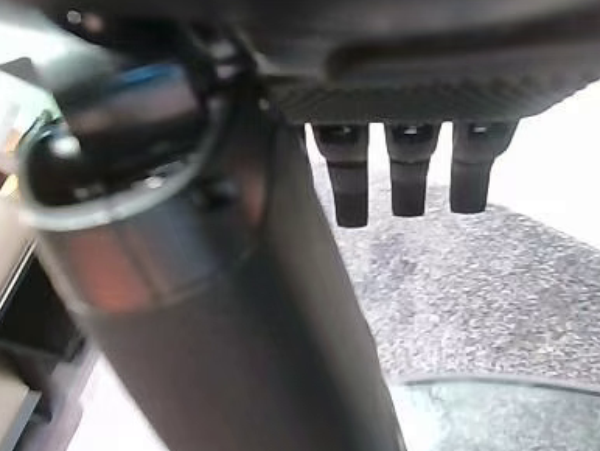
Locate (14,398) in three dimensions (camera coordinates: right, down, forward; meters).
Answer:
(-0.626, 0.388, 1.117)

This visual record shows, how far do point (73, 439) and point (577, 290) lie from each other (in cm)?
104.6

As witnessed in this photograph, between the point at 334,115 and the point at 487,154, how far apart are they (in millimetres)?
76

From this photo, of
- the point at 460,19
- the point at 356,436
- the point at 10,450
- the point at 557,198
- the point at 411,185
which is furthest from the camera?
the point at 10,450

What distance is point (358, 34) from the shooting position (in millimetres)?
50

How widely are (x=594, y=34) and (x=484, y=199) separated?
10.6 cm

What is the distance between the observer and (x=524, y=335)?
0.485 metres

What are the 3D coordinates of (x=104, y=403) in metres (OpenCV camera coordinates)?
(-0.413, 0.385, 1.054)

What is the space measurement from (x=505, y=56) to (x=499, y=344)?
20.15 inches

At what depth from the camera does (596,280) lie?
466mm

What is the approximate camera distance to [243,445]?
0.060 meters

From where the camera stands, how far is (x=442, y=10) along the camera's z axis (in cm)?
4.7

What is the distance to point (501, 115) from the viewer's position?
0.224 ft

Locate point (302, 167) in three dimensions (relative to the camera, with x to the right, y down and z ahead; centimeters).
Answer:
(0.0, -0.8, 6.2)

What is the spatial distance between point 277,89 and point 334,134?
57 mm

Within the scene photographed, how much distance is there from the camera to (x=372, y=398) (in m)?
0.072

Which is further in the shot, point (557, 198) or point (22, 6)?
point (557, 198)

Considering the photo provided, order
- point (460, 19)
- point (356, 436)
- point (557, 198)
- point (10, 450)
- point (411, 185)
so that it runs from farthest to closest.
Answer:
point (10, 450) > point (557, 198) > point (411, 185) > point (356, 436) > point (460, 19)

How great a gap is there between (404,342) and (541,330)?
0.539ft

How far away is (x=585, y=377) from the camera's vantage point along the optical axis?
0.427 m

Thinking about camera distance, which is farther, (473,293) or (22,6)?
(473,293)

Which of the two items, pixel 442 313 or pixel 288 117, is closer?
pixel 288 117

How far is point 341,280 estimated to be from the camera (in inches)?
2.71
